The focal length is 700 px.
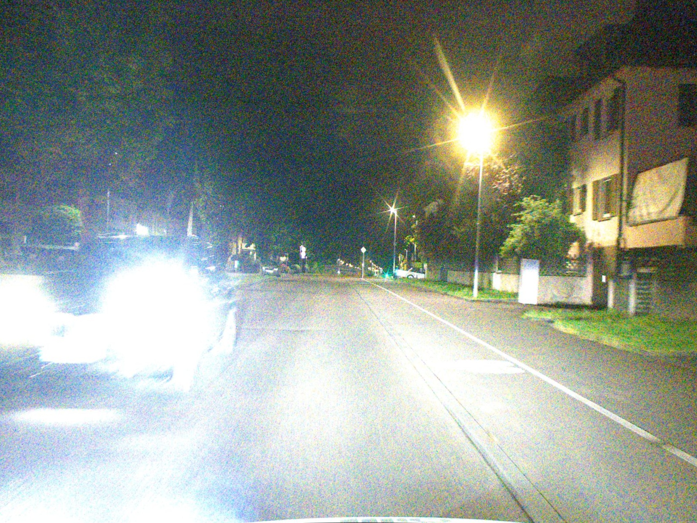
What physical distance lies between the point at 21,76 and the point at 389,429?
36.8 feet

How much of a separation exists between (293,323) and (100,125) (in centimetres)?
604

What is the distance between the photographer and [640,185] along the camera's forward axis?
22696 millimetres

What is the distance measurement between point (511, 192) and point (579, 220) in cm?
289

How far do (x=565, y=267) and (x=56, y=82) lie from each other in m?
19.3

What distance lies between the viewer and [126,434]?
6213 mm

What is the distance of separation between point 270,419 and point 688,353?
25.6 ft

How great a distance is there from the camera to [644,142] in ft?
76.9

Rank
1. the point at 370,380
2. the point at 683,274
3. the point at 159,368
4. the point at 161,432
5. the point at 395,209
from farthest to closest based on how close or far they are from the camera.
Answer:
1. the point at 395,209
2. the point at 683,274
3. the point at 370,380
4. the point at 159,368
5. the point at 161,432

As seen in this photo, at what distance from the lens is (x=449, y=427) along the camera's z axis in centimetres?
650

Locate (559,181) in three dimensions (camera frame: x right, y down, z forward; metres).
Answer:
(8.70, -3.13, 28.91)

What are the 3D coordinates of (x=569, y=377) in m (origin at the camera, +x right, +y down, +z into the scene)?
(2.88, 1.44, 9.12)

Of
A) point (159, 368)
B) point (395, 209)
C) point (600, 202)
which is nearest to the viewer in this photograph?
point (159, 368)

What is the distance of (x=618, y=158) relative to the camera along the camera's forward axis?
2413cm

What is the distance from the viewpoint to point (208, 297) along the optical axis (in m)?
8.88

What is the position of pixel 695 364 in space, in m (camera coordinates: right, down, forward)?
(5.17, 1.46, 10.40)

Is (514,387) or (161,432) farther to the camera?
(514,387)

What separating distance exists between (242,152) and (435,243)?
21.2 meters

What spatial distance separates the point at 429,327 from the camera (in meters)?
15.6

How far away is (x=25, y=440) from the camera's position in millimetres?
5916

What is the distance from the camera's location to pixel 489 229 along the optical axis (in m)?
32.9

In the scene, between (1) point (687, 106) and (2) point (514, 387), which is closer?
(2) point (514, 387)

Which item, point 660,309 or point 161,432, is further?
point 660,309
